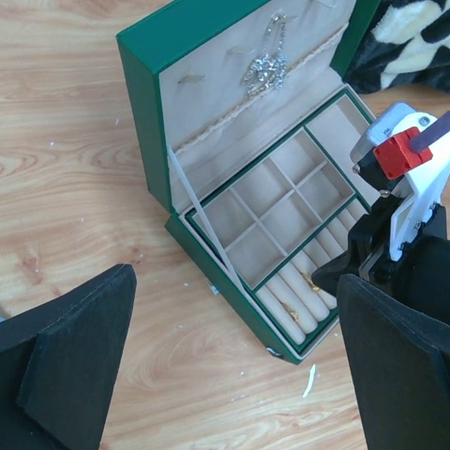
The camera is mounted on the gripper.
Q1. To back off from the green jewelry box @ <253, 119>, should the gripper slide right or left?
A1. Left.

Q2. Would the fingertips stop short of being level with the green jewelry box @ <253, 119> if the gripper moved 10cm the way it points?
A2. Yes.

